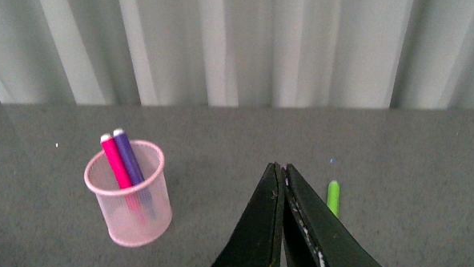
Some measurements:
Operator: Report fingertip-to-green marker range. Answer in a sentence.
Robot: I'd put it at 14.3 in.
